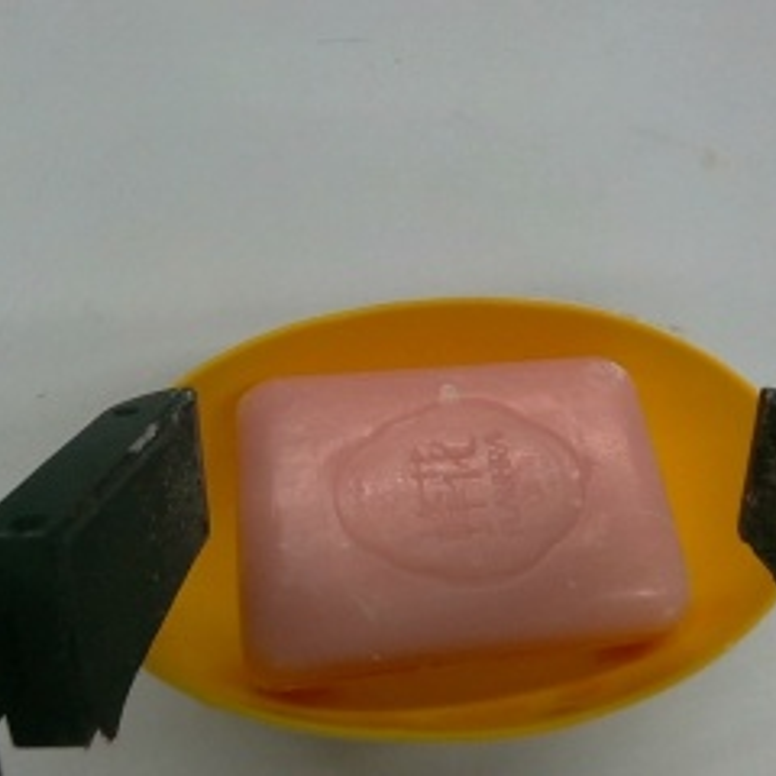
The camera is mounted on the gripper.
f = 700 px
1. Pulling the shallow orange-yellow dish seen at (528, 693) toward the side edge of the photo it's closest to: right or left?
a: left
b: right
b
2. If the shallow orange-yellow dish seen at (528, 693) gets towed away from the middle of the image, which side goes first, left or right?
a: left
b: right
b
